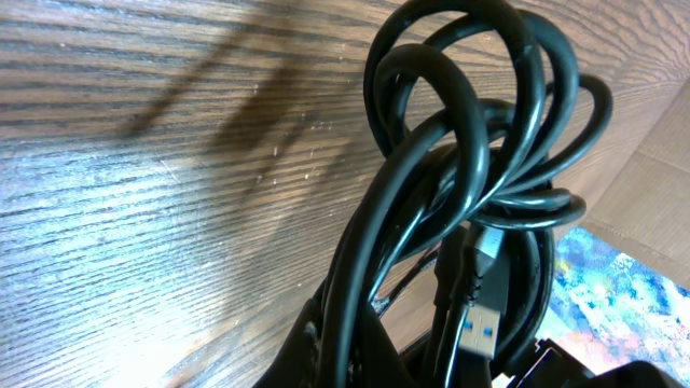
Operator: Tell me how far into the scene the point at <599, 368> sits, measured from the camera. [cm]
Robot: 93.7 cm
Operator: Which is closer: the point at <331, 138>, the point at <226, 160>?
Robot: The point at <226, 160>
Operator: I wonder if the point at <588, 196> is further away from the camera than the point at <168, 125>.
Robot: Yes
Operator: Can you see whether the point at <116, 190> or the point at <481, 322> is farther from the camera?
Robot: The point at <481, 322>
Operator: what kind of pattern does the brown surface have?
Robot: it has a streaky wood grain with dark lines running across it.
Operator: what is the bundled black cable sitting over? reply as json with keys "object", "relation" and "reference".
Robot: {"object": "black cable bundle", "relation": "over", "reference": "wooden surface"}
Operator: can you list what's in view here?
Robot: there's a looped black cable with a metal usb plug, a wooden surface, something cardboard-brown at the right, a colorful blue patterned item and some black parts along the bottom edge.
